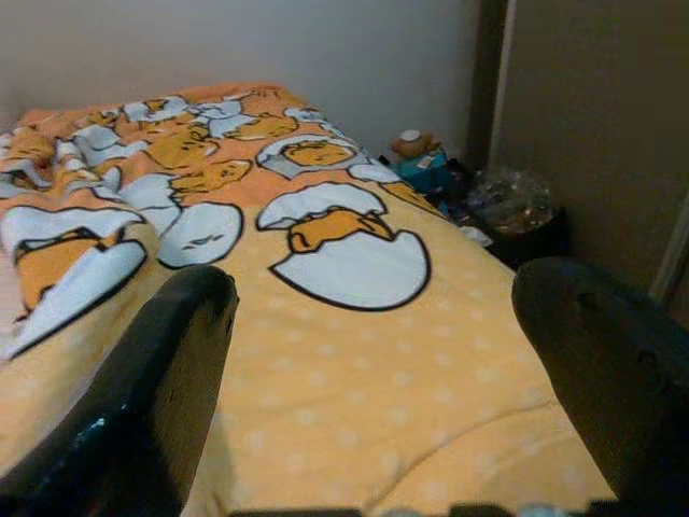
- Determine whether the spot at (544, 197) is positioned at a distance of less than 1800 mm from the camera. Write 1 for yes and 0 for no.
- 1
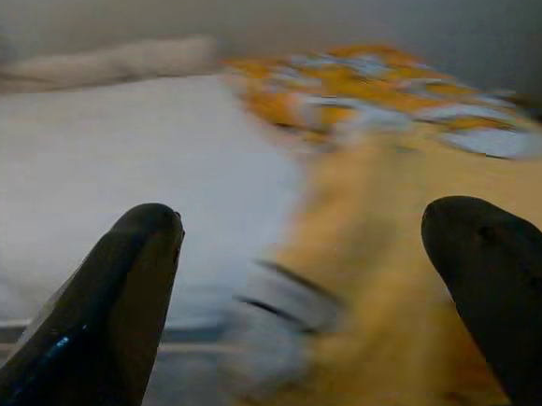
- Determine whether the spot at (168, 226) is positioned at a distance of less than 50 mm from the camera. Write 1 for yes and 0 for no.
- 0
